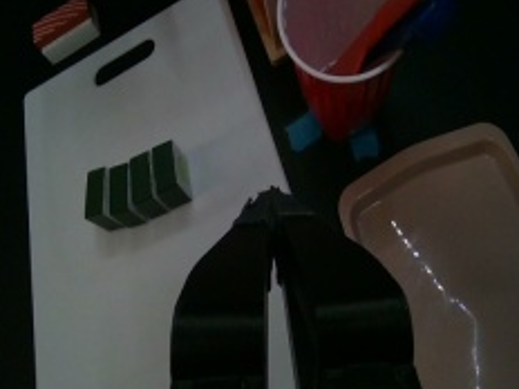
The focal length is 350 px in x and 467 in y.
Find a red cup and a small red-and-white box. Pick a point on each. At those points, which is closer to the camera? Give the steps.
Red cup: pixel (352, 14), depth ≈ 31.7 cm
Small red-and-white box: pixel (65, 27), depth ≈ 44.1 cm
Comparison: 31.7 < 44.1
Answer: red cup
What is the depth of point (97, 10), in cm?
48.3
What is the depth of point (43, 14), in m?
0.510
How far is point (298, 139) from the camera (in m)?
0.348
